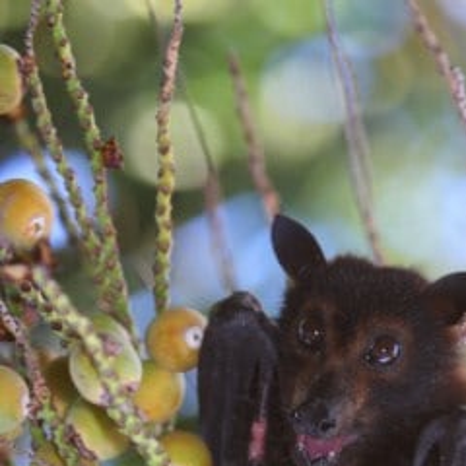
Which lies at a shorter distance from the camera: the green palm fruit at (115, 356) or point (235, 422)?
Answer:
The green palm fruit at (115, 356).
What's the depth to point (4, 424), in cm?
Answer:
I'd estimate 71.1 centimetres.
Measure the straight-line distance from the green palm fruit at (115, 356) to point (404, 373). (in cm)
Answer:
Best guess: 15.1 centimetres.
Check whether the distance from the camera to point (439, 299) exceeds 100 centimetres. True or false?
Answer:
False.
